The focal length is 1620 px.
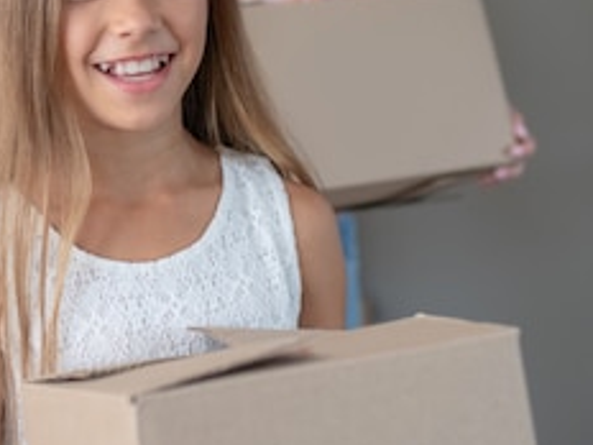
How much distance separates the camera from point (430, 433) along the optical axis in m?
0.85

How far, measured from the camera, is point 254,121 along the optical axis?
138 cm

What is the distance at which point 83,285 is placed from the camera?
1233 millimetres

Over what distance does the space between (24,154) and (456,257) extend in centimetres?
186

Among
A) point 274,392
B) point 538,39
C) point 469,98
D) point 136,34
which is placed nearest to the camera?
point 274,392

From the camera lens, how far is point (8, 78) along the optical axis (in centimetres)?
121

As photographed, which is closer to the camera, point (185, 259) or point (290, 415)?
point (290, 415)

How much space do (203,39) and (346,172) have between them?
479 millimetres

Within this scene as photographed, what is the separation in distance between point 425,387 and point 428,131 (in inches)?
37.2

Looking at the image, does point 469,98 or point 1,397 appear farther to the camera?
point 469,98

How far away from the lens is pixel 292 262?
4.38 ft

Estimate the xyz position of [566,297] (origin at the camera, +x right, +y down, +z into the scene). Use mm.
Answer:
(470, 130, 2935)

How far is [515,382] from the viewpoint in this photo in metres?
0.87

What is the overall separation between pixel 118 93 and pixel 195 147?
170 millimetres

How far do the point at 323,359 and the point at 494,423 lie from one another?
100 millimetres

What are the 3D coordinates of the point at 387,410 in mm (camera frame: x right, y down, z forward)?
(45, 94, 834)

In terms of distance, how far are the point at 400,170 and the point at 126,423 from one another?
987mm

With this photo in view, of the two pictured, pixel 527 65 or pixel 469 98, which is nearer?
pixel 469 98

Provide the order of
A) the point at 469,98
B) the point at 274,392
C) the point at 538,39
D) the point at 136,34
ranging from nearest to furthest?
the point at 274,392 → the point at 136,34 → the point at 469,98 → the point at 538,39

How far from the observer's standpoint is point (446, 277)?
3020 millimetres

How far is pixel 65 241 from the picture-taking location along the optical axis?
1215mm

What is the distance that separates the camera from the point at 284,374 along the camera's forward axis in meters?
0.81

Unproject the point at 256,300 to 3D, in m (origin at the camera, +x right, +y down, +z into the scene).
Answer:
(-0.03, 0.06, 1.29)
